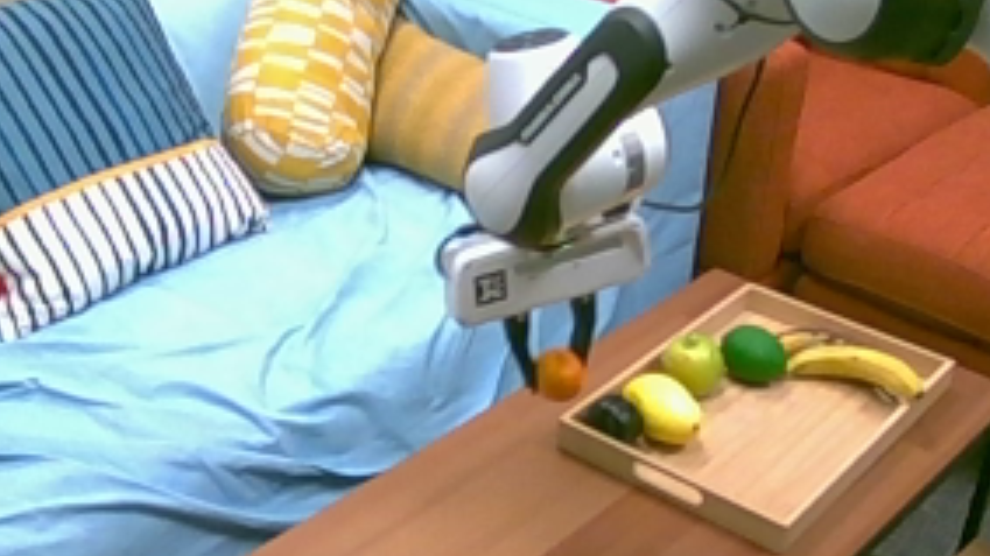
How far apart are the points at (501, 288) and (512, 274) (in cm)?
1.6
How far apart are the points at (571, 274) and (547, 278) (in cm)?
2.5
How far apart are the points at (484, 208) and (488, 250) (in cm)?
14.8
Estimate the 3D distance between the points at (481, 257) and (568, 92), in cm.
26.4
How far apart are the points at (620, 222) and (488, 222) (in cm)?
20.6
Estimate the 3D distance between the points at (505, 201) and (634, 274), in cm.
26.9
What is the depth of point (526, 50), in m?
1.137
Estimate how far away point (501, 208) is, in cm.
107.7
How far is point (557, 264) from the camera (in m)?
1.274
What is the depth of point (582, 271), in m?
1.284
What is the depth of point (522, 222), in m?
1.075
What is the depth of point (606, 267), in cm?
129.2
